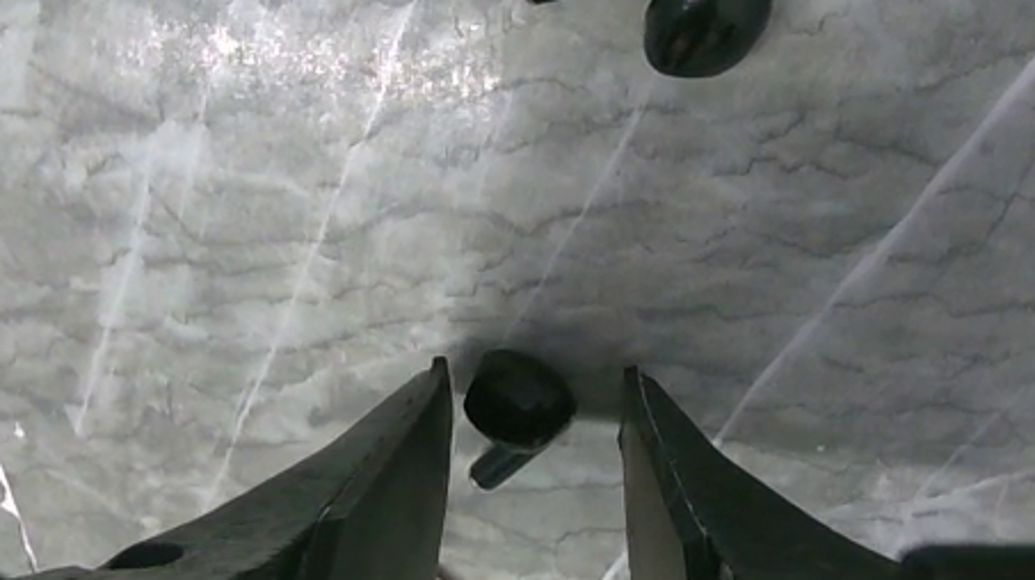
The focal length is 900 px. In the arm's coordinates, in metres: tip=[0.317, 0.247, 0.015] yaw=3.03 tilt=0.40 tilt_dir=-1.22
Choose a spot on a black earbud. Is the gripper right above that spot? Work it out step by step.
Black earbud: pixel (519, 405)
Where the gripper would land: (532, 391)
Gap right in the image ≈ -0.001 m
Gap up in the image ≈ 0.001 m
Image right, in the arm's axes = (cos(yaw), sin(yaw)) = (cos(3.03), sin(3.03)) = (-0.994, 0.111)
Image up, in the arm's axes = (-sin(yaw), cos(yaw)) = (-0.111, -0.994)
Move = gap right × image right + gap up × image up = -0.001 × (-0.994, 0.111) + 0.001 × (-0.111, -0.994) = (0.001, -0.001) m
New position = tip + move = (0.317, 0.247) + (0.001, -0.001) = (0.318, 0.246) m
Length of the move = √(0.001² + (-0.001)²) = 0.001 m
Lined up (within 0.02 m)? 0.001 < 0.02, so yes
